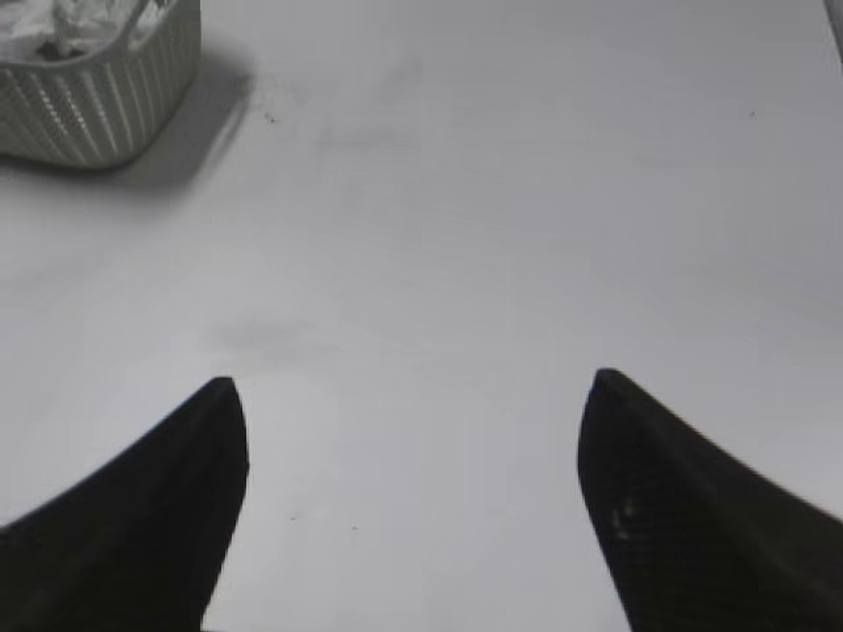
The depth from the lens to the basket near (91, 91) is 13.3in.
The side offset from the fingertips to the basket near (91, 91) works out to 6.5in to the left.
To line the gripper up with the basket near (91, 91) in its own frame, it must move 1.1in up.
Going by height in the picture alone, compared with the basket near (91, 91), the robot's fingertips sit lower.
